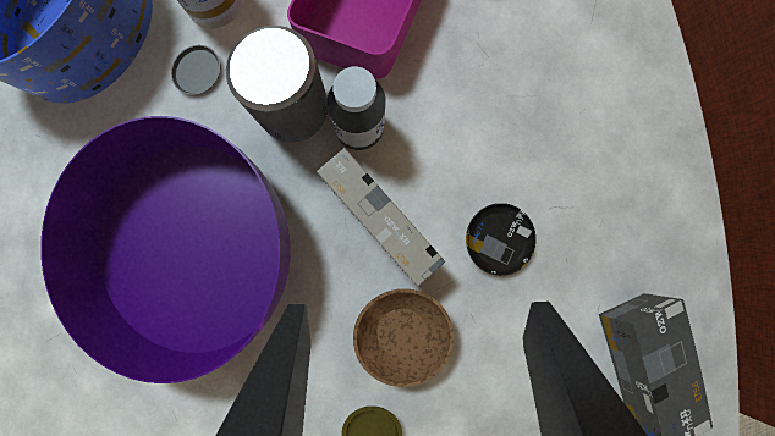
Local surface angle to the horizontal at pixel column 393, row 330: 0°
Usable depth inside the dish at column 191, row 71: 6 millimetres
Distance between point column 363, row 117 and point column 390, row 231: 90 millimetres
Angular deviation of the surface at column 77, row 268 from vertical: 5°
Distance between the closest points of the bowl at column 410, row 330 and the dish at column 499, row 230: 52 millimetres
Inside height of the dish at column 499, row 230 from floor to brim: 8 millimetres
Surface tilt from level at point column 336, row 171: 0°
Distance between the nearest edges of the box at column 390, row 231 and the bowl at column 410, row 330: 5 millimetres
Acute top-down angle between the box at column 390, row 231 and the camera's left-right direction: 49°
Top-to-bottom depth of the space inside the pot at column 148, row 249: 90 millimetres
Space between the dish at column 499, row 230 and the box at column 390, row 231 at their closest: 28 millimetres
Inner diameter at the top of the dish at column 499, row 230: 62 millimetres
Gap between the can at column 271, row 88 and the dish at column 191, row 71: 47 millimetres
